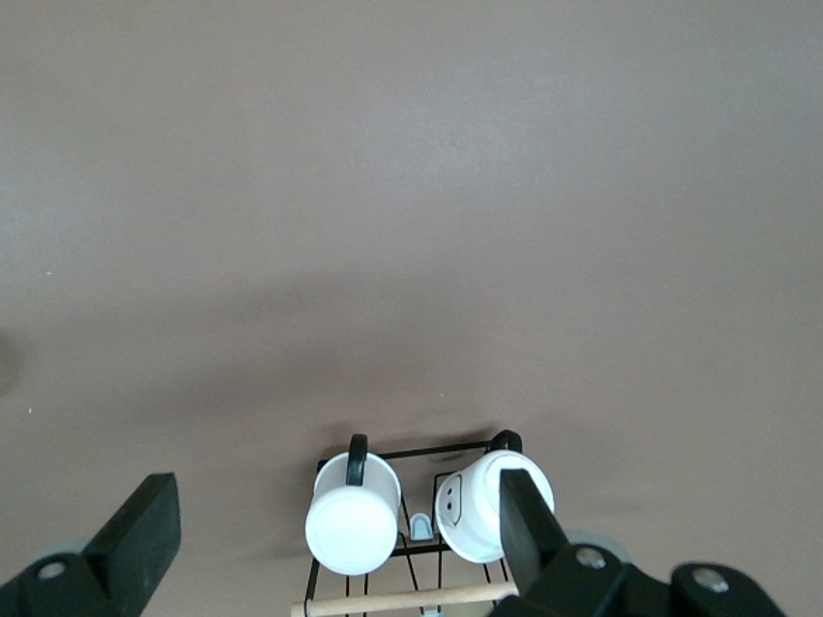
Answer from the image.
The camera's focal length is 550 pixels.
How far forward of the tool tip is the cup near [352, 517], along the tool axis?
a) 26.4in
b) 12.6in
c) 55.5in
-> b)
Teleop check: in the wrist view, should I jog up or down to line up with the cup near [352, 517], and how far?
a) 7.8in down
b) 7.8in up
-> a)
